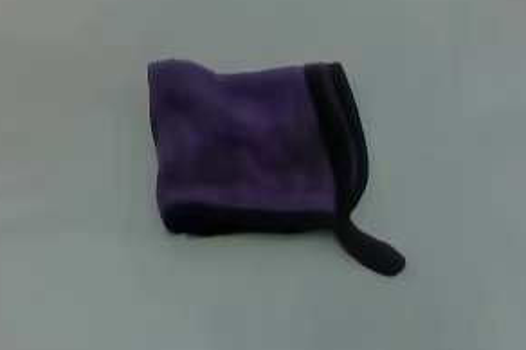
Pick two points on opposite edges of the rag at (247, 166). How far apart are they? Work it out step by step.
Physical size: about 11.3 cm
Opposite edges: (158, 166), (368, 168)
Apparent size = sqrt((368 - 158)^2 + (168 - 166)^2) = 210 px
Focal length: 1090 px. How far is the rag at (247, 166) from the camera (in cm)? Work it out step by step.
Depth = focal length * physical size / apparent size = 1090 * 11.3 / 210 = 58.7 cm
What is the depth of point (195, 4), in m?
0.68
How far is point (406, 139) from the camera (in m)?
0.62
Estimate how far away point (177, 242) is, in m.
0.58
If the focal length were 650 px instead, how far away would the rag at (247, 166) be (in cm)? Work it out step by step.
Depth = focal length * physical size / apparent size = 650 * 11.3 / 210 = 35.0 cm
